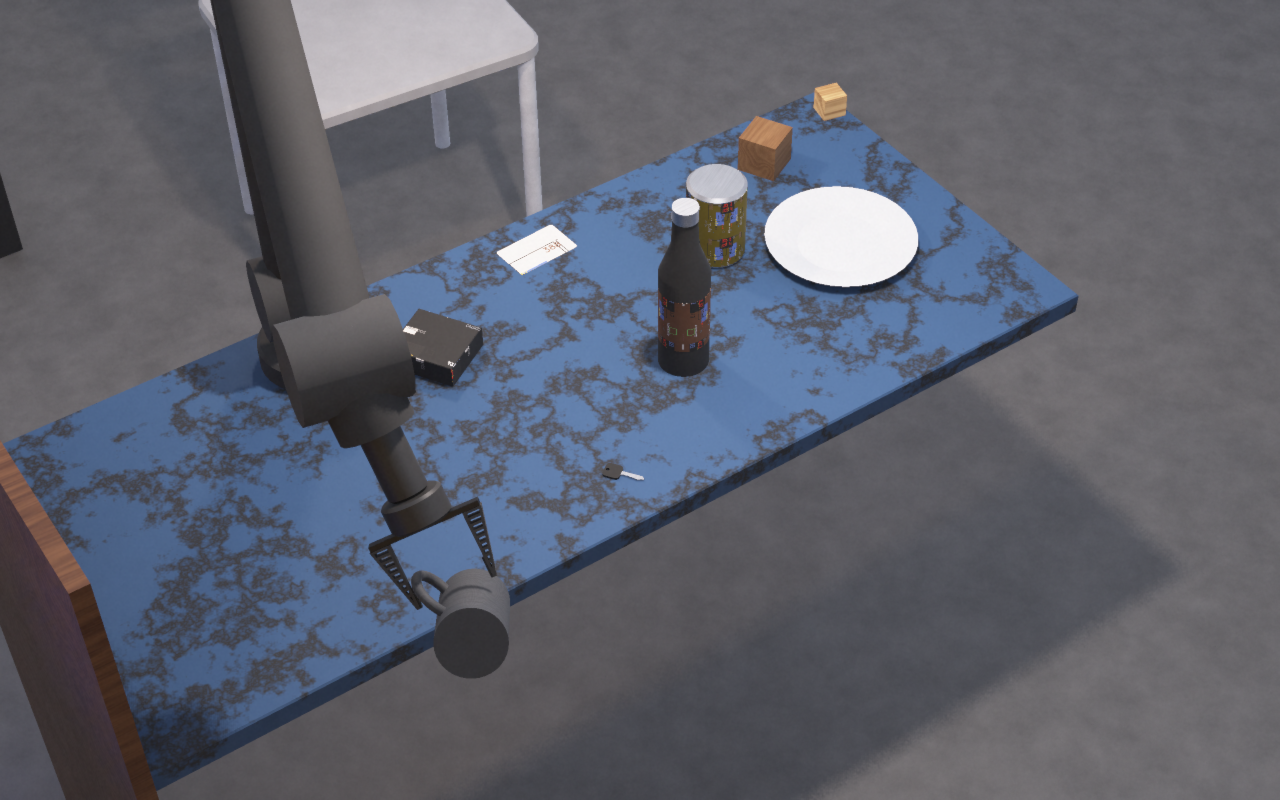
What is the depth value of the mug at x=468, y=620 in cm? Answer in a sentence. The depth of the mug at x=468, y=620 is 179 centimetres.
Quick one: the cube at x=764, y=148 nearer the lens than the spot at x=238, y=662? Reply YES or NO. NO
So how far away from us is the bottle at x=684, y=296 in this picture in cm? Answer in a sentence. Seen from the camera, the bottle at x=684, y=296 lies at a depth of 221 centimetres.
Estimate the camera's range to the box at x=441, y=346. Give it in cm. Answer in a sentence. The camera is separated from the box at x=441, y=346 by 230 centimetres.
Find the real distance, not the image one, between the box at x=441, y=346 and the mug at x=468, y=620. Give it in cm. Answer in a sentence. Measured point to point, the box at x=441, y=346 and the mug at x=468, y=620 are 58 centimetres apart.
